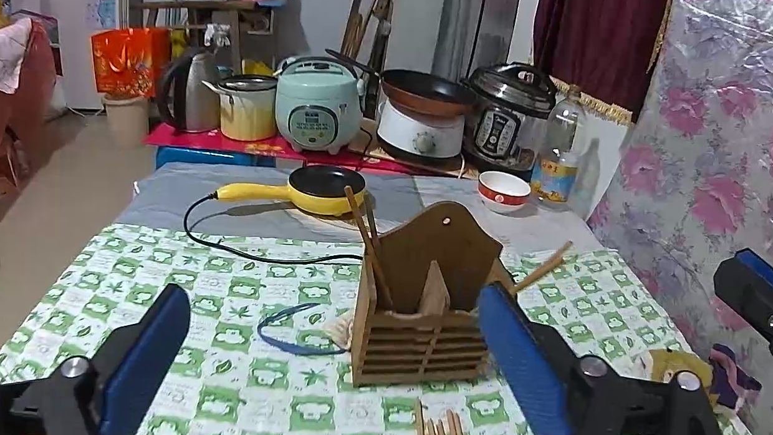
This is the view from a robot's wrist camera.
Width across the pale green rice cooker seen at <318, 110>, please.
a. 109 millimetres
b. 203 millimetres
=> b
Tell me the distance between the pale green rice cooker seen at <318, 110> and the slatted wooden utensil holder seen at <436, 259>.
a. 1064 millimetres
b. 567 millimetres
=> b
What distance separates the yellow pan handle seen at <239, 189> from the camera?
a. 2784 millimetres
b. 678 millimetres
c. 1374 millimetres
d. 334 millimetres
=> b
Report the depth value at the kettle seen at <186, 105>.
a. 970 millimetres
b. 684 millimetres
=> a
